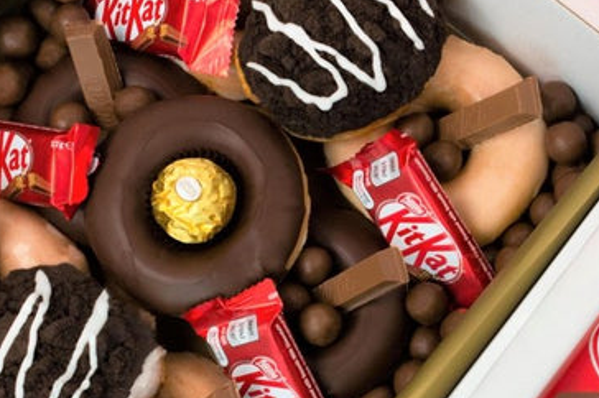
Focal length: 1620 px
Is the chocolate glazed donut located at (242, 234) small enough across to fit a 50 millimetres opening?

no

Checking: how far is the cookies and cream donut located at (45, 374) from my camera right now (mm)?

roughly 589 millimetres

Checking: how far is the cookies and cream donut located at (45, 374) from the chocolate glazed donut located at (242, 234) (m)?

roughly 0.092 metres

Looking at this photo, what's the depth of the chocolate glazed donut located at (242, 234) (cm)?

roughly 62.0 centimetres

